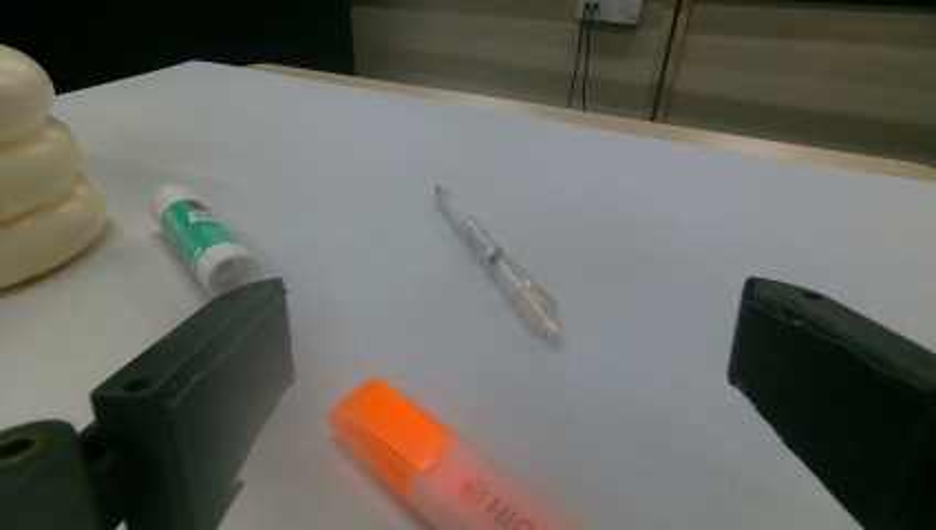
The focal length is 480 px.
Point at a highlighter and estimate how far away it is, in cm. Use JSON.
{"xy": [447, 480], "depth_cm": 13.8}
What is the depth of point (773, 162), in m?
0.347
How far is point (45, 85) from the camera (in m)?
0.232
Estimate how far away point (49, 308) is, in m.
0.224
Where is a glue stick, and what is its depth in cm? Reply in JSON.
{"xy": [215, 257], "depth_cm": 21.5}
